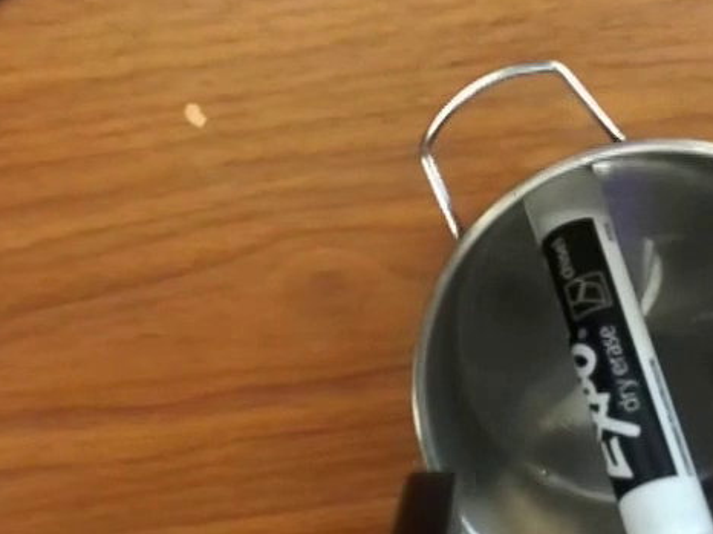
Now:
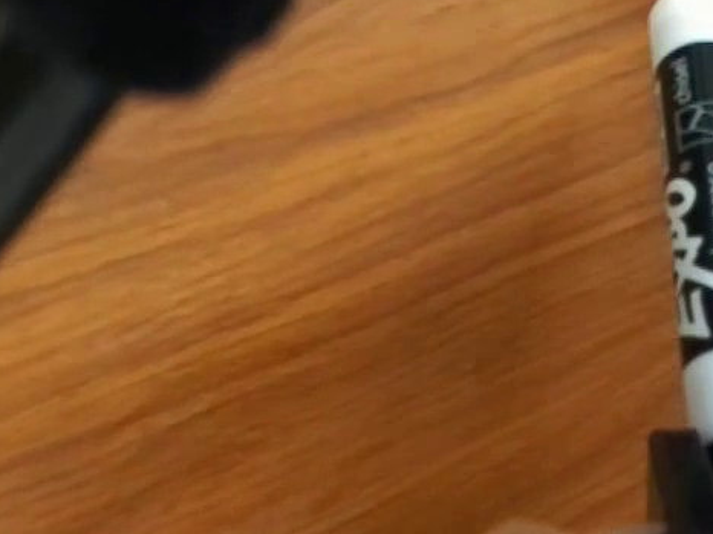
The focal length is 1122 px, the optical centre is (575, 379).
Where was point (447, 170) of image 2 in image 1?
[121, 478]
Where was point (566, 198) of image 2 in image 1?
[233, 529]
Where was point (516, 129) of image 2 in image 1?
[196, 456]
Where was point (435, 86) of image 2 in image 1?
[125, 401]
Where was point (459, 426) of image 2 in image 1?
out of view
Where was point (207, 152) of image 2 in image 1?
out of view
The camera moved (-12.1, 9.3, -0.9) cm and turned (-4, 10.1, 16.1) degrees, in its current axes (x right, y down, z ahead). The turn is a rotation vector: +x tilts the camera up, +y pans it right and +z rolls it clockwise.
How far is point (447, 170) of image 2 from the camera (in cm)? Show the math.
Same point in image 1: (121, 478)
Lens distortion: small
With the camera's turn undone = (121, 478) rotated by (4, -10.1, -16.1) degrees = (-82, 567)
Disparity in x = -82 − 447 = -529 px
Pixels from centre = -82 − 575 = -657 px
Depth = (focal length × move right − pixels from centre × move ahead) ÷ disparity = (1122 × (-12.1) − (-657) × (-0.9)) ÷ (-529) = (-13576.2 − 591.3) ÷ (-529) = -14167.5 ÷ (-529) = 26.8 cm
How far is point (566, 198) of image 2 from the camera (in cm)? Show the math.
Same point in image 1: (233, 529)
Lens distortion: small
With the camera's turn undone = (233, 529) rotated by (4, -10.1, -16.1) degrees = (59, 581)
Disparity in x = 59 − 566 = -507 px
Pixels from centre = 59 − 575 = -516 px
Depth = (focal length × move right − pixels from centre × move ahead) ÷ disparity = (1122 × (-12.1) − (-516) × (-0.9)) ÷ (-507) = (-13576.2 − 464.4) ÷ (-507) = -14040.6 ÷ (-507) = 27.7 cm
